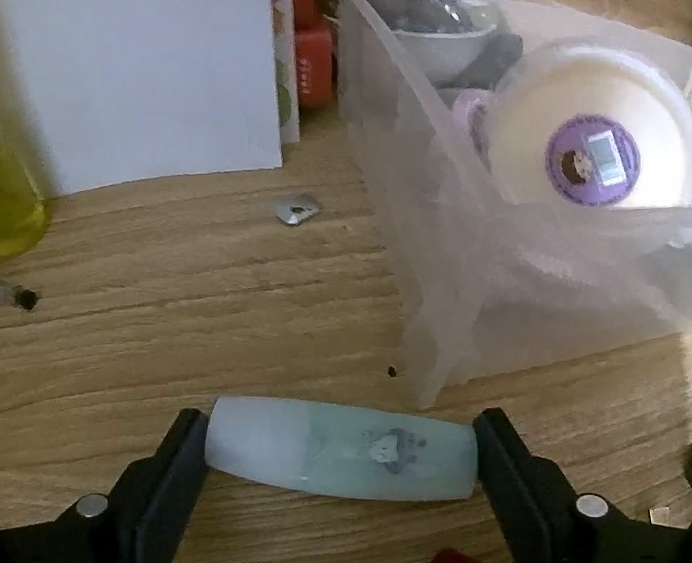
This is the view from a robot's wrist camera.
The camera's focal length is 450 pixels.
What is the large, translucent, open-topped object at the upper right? A plastic storage bin
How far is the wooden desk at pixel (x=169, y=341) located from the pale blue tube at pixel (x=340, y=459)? 75 millimetres.
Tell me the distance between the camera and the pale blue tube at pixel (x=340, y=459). 105 millimetres.
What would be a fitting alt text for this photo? A robotic gripper holds a pale, rounded object above a wood-grain surface beside a translucent bin.
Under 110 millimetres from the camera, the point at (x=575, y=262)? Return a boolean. True
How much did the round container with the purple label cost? Can't tell from the photo
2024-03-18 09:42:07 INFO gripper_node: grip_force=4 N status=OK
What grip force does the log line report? The log line reports a grip force of 4 N.
